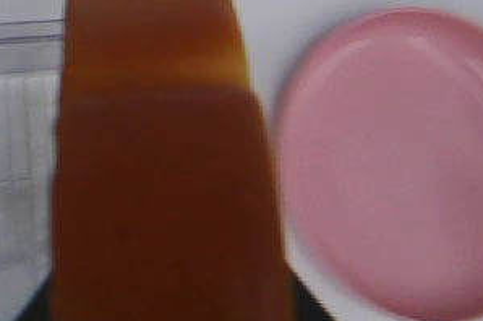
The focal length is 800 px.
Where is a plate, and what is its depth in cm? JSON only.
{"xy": [423, 166], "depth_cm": 52.6}
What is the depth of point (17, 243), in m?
0.471
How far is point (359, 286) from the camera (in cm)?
49.4
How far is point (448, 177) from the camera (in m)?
0.527
